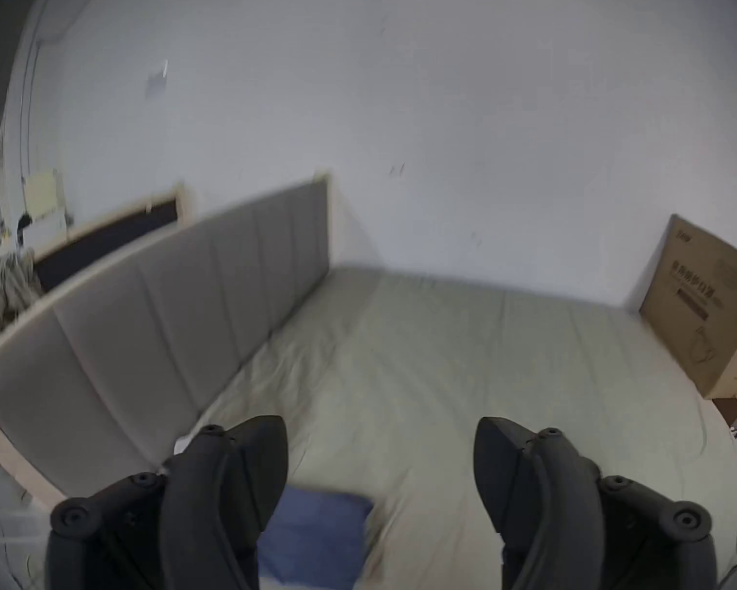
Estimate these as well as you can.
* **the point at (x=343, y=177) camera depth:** 40.6 in
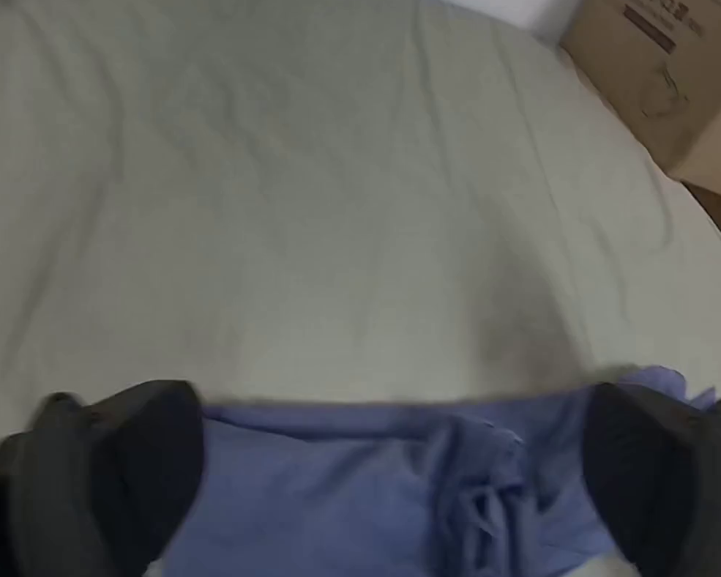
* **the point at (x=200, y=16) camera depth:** 19.7 in
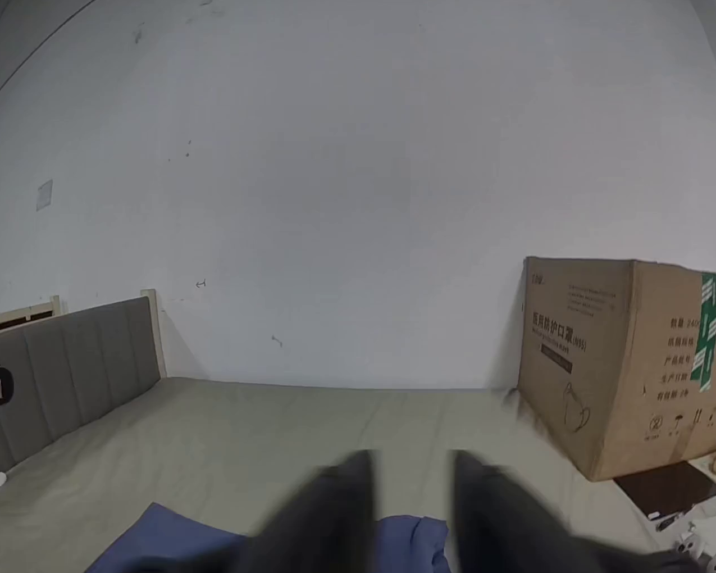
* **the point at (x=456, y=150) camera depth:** 41.2 in
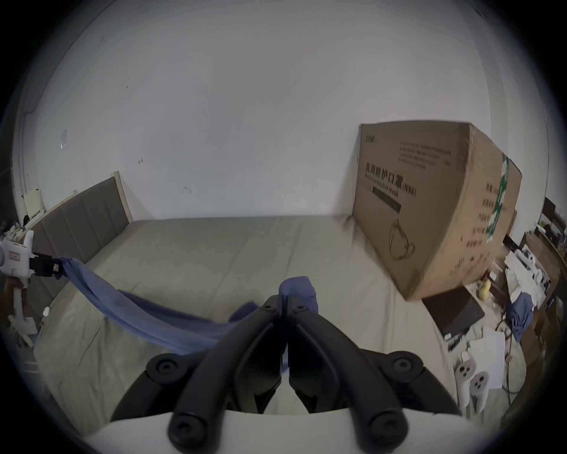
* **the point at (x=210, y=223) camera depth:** 32.5 in
